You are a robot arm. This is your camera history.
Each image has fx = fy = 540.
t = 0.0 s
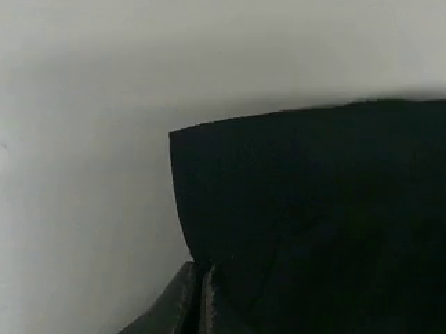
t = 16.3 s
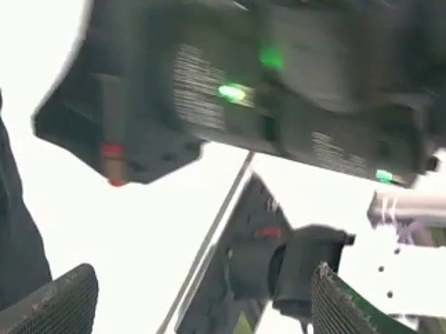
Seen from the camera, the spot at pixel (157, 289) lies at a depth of 0.50 m.
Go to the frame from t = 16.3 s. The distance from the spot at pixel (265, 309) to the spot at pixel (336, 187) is 0.22 m.
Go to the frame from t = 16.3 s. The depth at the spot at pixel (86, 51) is 0.25 m.
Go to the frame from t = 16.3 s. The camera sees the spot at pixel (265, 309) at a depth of 0.62 m.
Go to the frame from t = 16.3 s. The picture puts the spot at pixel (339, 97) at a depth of 0.16 m.
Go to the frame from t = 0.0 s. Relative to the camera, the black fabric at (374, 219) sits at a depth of 0.36 m.
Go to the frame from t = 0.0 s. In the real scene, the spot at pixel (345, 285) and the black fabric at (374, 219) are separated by 0.05 m, point to point.
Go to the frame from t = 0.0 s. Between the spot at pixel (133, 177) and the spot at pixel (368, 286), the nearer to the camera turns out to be the spot at pixel (133, 177).
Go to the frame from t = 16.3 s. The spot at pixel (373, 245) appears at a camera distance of 0.46 m.
